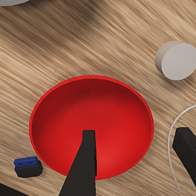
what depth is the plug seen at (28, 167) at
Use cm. Estimated at 26.6 cm.
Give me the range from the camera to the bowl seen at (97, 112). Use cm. Somewhere near 24.4 cm.
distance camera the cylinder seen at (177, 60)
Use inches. 8.0 in from the camera.
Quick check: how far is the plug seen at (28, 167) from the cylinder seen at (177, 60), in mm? 243 mm or so.
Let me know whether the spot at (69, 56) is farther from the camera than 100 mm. yes
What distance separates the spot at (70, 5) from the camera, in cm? The camera is 19.8 cm from the spot at (70, 5).
